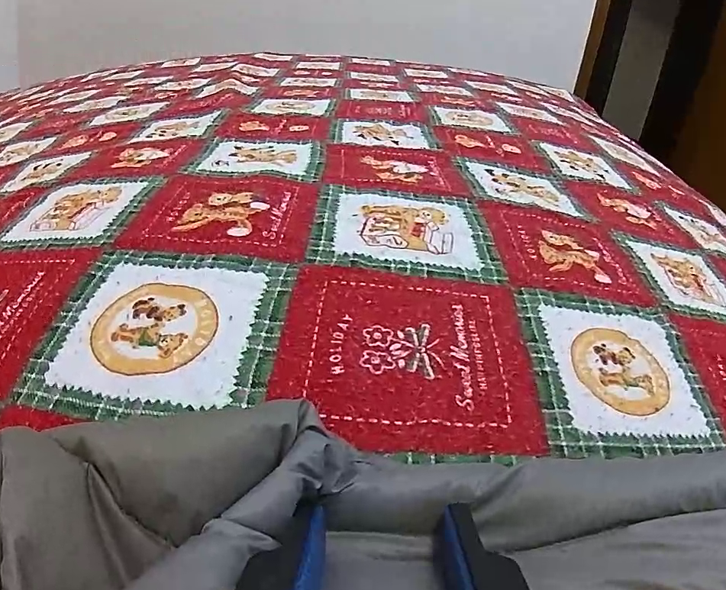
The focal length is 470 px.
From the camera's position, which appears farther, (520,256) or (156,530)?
(520,256)

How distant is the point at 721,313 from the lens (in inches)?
8.57

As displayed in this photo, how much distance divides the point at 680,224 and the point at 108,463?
1.292ft

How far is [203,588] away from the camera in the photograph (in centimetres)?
7.9

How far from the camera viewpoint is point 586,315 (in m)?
0.200

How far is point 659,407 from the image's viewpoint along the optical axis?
0.518ft

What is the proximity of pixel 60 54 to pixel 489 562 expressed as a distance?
44.64 inches

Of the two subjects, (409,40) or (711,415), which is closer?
(711,415)

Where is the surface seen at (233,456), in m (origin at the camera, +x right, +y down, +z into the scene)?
(-0.033, 0.039, 0.109)

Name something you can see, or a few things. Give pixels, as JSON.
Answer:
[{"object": "wide bed", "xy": [372, 236]}]

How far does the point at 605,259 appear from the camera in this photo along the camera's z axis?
24.6 centimetres

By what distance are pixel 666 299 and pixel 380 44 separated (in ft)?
2.624

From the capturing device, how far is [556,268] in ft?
0.757

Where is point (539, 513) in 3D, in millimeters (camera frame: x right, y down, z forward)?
(45, 54, 104)

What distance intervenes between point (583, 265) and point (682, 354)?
0.074m

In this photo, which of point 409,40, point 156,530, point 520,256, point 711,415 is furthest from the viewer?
point 409,40

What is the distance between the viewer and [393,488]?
10.7 cm

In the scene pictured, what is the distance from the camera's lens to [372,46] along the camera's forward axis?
0.840 metres
